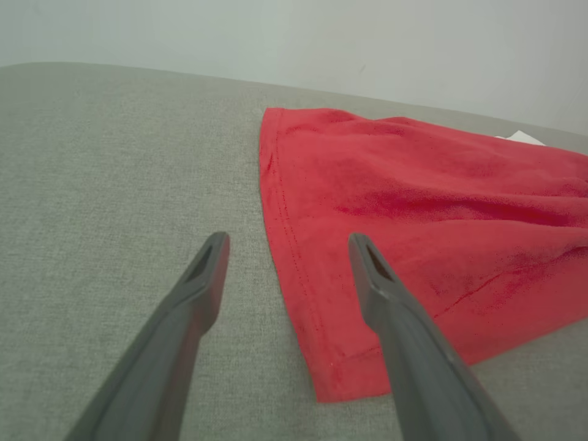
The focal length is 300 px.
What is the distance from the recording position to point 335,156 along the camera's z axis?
9.22 inches

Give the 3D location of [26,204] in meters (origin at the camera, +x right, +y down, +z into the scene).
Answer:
(-0.169, -0.010, 0.174)

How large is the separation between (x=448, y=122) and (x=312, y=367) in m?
0.38

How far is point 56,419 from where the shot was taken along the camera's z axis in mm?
108

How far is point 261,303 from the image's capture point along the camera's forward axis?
159 millimetres

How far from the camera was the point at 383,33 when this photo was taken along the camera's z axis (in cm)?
57.0

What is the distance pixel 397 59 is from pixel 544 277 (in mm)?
542

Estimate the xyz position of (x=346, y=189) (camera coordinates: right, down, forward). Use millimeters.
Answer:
(39, -23, 220)

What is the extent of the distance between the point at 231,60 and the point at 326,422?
0.60 metres

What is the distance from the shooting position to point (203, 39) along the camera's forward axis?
1.762 feet

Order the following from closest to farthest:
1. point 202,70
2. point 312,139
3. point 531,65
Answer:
1. point 312,139
2. point 202,70
3. point 531,65

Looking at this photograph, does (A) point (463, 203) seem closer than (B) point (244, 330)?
No

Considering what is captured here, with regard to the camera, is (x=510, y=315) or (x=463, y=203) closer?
(x=510, y=315)

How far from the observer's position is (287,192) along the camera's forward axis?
21.6cm

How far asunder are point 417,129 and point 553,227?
130 mm

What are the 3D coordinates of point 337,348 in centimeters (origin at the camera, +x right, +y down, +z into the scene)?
(2.2, 6.4, 14.7)

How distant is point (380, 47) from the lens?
1.920 feet

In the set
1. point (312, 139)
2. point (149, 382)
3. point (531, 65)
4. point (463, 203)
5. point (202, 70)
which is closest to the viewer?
point (149, 382)

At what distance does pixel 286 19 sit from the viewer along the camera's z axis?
535 mm

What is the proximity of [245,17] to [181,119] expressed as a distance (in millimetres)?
364

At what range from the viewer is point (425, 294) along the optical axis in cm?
17.1

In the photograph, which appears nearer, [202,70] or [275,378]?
[275,378]

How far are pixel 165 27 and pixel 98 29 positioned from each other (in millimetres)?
116
